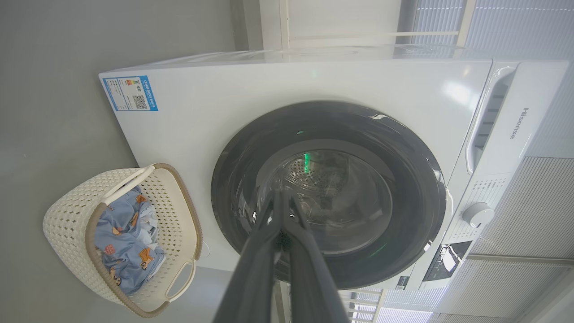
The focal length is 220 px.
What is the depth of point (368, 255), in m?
0.489
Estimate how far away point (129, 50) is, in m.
0.462
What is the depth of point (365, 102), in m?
0.343
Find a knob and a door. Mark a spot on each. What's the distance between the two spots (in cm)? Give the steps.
Knob: at (478, 214), depth: about 40.8 cm
Door: at (404, 180), depth: about 38.5 cm
Gap in the image plane: about 17.4 cm
Depth gap = 40.8 - 38.5 = 2.3 cm
Total distance = sqrt(gap in the image plane^2 + depth gap^2) = sqrt(17.4^2 + 2.3^2) = 17.6 cm
